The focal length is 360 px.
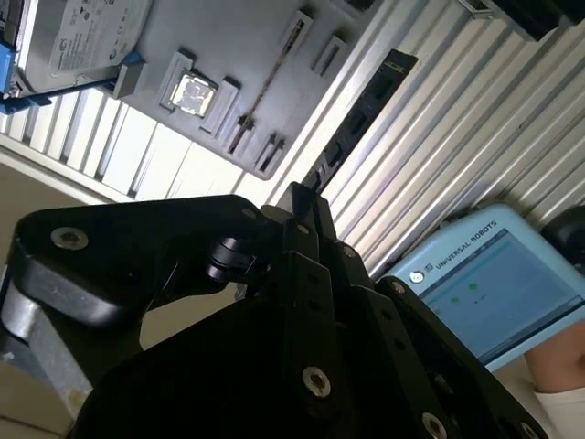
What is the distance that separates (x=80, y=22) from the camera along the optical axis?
0.23 m

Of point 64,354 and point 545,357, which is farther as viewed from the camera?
point 545,357

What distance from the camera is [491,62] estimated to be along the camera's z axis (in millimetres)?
337

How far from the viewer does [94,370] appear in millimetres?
61

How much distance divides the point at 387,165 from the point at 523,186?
15.5 centimetres

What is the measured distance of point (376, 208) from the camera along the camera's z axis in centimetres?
41.3

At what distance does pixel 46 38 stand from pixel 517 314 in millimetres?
533

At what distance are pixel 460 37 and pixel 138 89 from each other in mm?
305

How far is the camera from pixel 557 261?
399 millimetres

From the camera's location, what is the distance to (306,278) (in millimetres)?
88

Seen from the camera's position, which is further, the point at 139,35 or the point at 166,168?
the point at 166,168

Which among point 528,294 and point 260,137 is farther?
point 528,294

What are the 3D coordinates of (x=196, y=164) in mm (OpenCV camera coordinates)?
(-104, -60, 393)

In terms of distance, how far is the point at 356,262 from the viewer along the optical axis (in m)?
0.12

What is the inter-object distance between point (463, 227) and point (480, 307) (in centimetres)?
12.6

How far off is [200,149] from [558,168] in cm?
38.4

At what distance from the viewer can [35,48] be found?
0.20 meters

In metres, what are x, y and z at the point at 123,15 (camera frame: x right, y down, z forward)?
(-0.127, -0.155, 0.271)

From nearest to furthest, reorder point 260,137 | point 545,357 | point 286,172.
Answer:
point 260,137, point 286,172, point 545,357

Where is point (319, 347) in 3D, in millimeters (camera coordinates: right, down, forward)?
(5, 25, 70)

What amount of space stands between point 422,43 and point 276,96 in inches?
5.64

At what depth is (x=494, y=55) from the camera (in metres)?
0.33

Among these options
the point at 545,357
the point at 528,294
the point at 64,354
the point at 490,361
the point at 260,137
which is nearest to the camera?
the point at 64,354
